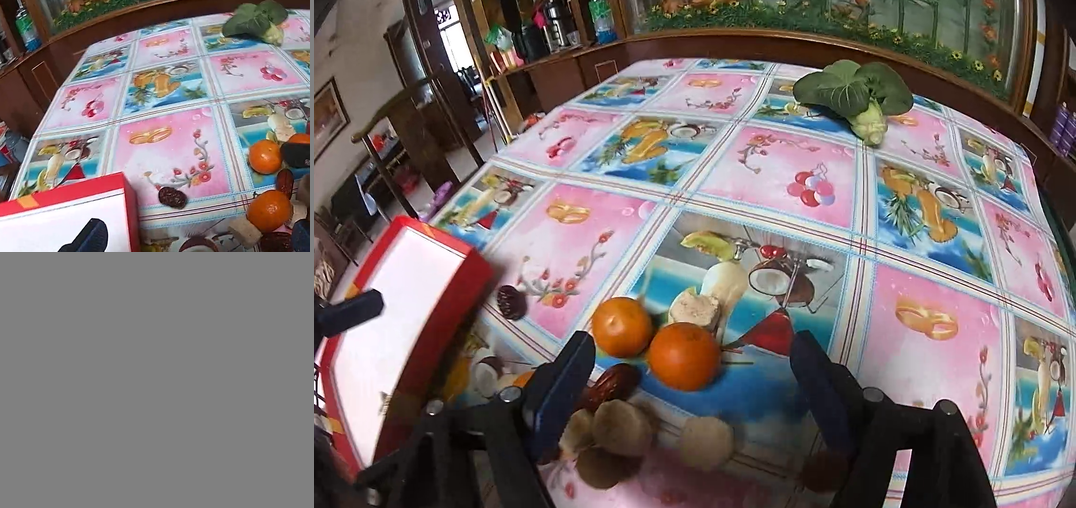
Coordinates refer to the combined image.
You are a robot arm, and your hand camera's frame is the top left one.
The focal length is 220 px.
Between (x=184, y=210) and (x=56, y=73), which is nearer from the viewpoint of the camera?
(x=184, y=210)

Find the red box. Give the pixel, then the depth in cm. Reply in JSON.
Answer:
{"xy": [130, 200], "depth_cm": 18.8}

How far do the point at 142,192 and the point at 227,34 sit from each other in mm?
368

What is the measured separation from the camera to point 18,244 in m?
0.192

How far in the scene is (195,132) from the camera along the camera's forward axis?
0.830 ft

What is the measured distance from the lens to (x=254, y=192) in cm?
17.7

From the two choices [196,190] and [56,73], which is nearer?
[196,190]

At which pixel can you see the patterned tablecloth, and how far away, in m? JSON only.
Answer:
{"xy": [166, 99], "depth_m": 0.315}

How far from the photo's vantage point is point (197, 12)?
3.650 ft

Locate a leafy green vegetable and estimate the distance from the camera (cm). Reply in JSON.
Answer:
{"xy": [254, 20], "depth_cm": 36.8}

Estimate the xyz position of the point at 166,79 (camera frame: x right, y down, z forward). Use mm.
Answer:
(16, -75, 357)

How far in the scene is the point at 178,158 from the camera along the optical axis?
0.233m

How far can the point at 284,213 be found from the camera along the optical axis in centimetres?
13.0

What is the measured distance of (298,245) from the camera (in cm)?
7.9

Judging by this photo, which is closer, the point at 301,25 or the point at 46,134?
the point at 46,134

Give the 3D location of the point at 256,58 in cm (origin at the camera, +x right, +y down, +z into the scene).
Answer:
(16.9, -12.0, 34.2)

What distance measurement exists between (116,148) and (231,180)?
14.4 centimetres

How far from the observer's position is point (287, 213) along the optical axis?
0.130 metres

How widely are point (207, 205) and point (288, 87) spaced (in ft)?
0.672

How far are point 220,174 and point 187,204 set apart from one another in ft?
0.144
